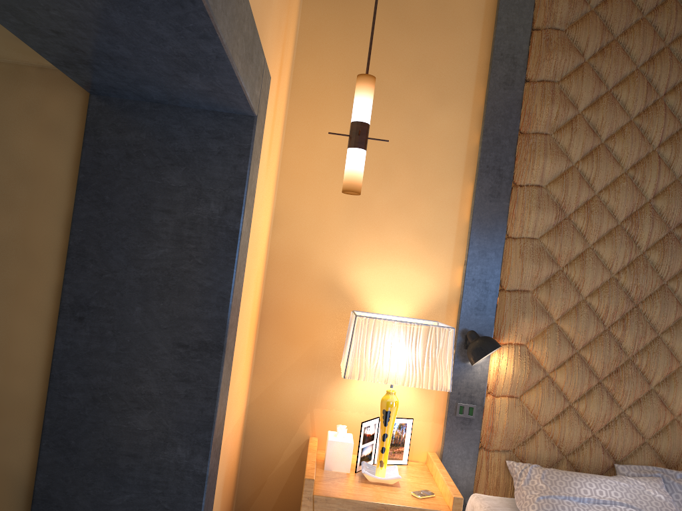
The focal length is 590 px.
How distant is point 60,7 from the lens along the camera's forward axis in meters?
1.34

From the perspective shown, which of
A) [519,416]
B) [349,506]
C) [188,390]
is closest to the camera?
[188,390]

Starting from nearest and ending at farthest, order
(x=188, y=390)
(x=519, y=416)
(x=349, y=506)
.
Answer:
(x=188, y=390), (x=349, y=506), (x=519, y=416)

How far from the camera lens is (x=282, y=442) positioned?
3282mm

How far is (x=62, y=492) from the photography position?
6.64 feet

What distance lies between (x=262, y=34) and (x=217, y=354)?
46.3 inches

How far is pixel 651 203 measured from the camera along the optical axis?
3.28 metres

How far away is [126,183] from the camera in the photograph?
205 cm

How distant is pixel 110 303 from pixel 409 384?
1.36m

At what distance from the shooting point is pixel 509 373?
3.21 meters

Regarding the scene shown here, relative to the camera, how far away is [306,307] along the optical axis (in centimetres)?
330

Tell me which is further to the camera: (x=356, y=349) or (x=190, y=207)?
(x=356, y=349)

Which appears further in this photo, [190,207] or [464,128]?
[464,128]

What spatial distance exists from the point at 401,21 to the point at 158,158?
1905 millimetres

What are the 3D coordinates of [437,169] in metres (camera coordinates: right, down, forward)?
(0.54, -0.56, 3.33)

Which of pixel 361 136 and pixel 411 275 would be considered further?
pixel 411 275

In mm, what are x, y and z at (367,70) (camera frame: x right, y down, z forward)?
(118, -891, 2659)

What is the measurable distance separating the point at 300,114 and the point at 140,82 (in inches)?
61.3

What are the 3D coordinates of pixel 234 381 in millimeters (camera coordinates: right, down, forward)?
(-477, 511, 2653)

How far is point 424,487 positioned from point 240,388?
102cm

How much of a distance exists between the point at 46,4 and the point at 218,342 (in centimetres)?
114

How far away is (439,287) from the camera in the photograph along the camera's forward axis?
3314 mm

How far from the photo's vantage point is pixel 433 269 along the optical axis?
331 centimetres
